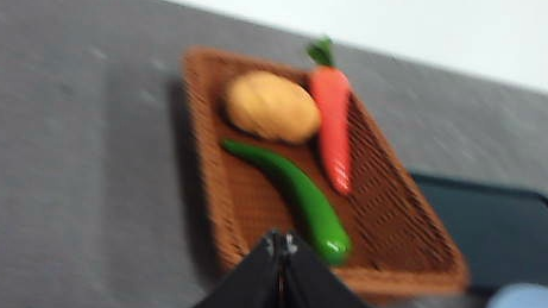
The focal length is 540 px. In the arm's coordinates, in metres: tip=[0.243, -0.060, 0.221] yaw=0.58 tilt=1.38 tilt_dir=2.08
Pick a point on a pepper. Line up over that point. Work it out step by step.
Pepper: at (328, 237)
Going straight down, the gripper lands: below the image
Gap right in the image ≈ 0.099 m
Gap up in the image ≈ 0.216 m
Image right, in the arm's axes = (cos(yaw), sin(yaw)) = (cos(0.58), sin(0.58)) = (0.836, 0.548)
Image up, in the arm's axes = (-sin(yaw), cos(yaw)) = (-0.548, 0.836)
Move = gap right × image right + gap up × image up = 0.099 × (0.836, 0.548) + 0.216 × (-0.548, 0.836) = (-0.036, 0.235) m
New position = tip + move = (0.243, -0.060) + (-0.036, 0.235) = (0.207, 0.175) m
Distance to move = √((-0.036)² + 0.235²) = 0.238 m
Lined up before moving (within 0.02 m)? 0.238 ≥ 0.02, so no
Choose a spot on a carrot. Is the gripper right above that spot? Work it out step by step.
Carrot: at (328, 85)
Going straight down, the gripper lands: below the image
Gap right in the image ≈ 0.097 m
Gap up in the image ≈ 0.402 m
Image right, in the arm's axes = (cos(yaw), sin(yaw)) = (cos(0.58), sin(0.58)) = (0.836, 0.548)
Image up, in the arm's axes = (-sin(yaw), cos(yaw)) = (-0.548, 0.836)
Move = gap right × image right + gap up × image up = 0.097 × (0.836, 0.548) + 0.402 × (-0.548, 0.836) = (-0.139, 0.389) m
New position = tip + move = (0.243, -0.060) + (-0.139, 0.389) = (0.104, 0.329) m
Distance to move = √((-0.139)² + 0.389²) = 0.413 m
Lined up (within 0.02 m)? 0.413 ≥ 0.02, so no
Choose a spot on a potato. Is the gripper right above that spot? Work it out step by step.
Potato: at (265, 104)
Going straight down, the gripper lands: below the image
Gap right in the image ≈ 0.037 m
Gap up in the image ≈ 0.351 m
Image right, in the arm's axes = (cos(yaw), sin(yaw)) = (cos(0.58), sin(0.58)) = (0.836, 0.548)
Image up, in the arm's axes = (-sin(yaw), cos(yaw)) = (-0.548, 0.836)
Move = gap right × image right + gap up × image up = 0.037 × (0.836, 0.548) + 0.351 × (-0.548, 0.836) = (-0.161, 0.314) m
New position = tip + move = (0.243, -0.060) + (-0.161, 0.314) = (0.082, 0.254) m
Distance to move = √((-0.161)² + 0.314²) = 0.353 m
Lined up (within 0.02 m)? 0.353 ≥ 0.02, so no
